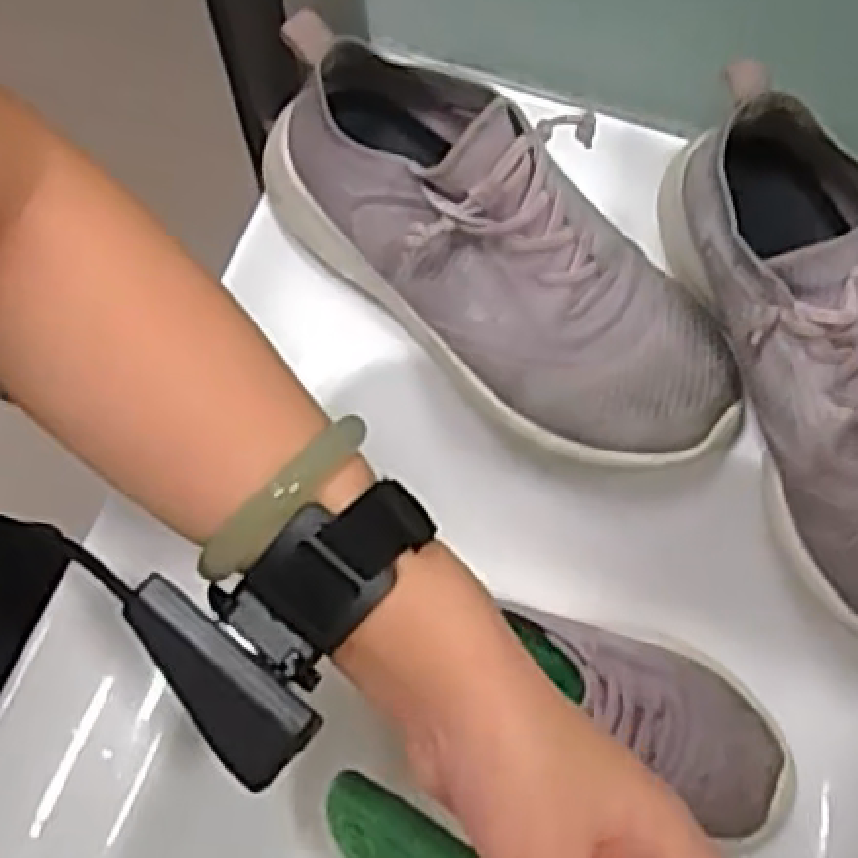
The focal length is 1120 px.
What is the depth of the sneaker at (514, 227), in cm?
45.3
